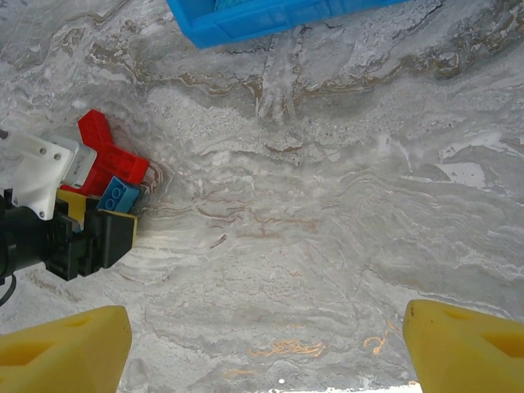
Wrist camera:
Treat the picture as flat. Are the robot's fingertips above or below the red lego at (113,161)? Below.
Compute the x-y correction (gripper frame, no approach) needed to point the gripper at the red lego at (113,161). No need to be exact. Left: 19cm, down: 6cm.
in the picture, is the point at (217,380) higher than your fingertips No.
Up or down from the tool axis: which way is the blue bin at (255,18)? Up.
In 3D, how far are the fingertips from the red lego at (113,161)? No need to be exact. 36cm.
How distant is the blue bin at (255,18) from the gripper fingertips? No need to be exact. 30cm.
